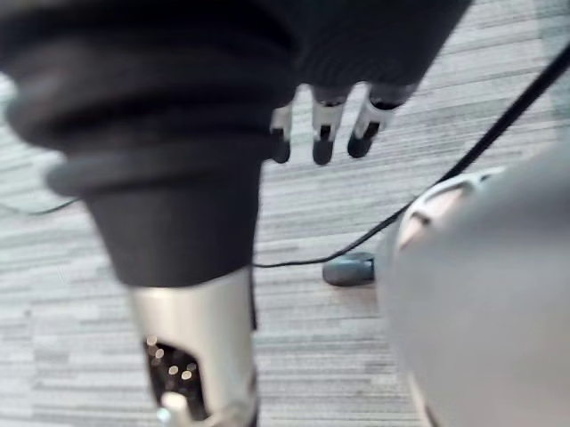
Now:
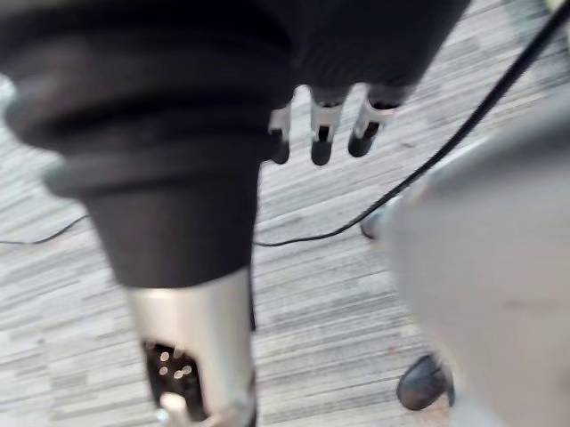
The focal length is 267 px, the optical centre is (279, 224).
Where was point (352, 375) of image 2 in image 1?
[317, 409]
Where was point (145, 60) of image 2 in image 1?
on the gripper
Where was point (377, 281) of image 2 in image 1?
[360, 326]
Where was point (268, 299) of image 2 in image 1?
hidden
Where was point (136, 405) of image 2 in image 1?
[114, 392]
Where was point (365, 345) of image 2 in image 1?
[336, 384]
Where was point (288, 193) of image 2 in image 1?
[290, 219]
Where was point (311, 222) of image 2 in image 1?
[307, 254]
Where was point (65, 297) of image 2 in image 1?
[55, 275]
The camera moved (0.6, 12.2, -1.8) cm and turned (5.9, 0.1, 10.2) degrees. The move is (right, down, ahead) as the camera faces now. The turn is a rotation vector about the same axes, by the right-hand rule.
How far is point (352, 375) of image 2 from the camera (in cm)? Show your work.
Same point in image 1: (317, 409)
Lens distortion: small
With the camera's turn undone = (317, 409) rotated by (-5.9, -0.1, -10.2) degrees = (357, 442)
Disparity in y = 442 − 375 = 67 px
Pixels from centre = 442 − 224 = 218 px
Depth = (focal length × move down − pixels from centre × move ahead) ÷ disparity = (267 × 12.2 − 218 × (-1.8)) ÷ 67 = (3257.4 − (-392.4)) ÷ 67 = 3649.8 ÷ 67 = 54.5 cm
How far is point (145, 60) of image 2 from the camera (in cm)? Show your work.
Same point in image 1: it moves with the camera, so can't triangulate
Estimated depth ≈ 4.2 cm
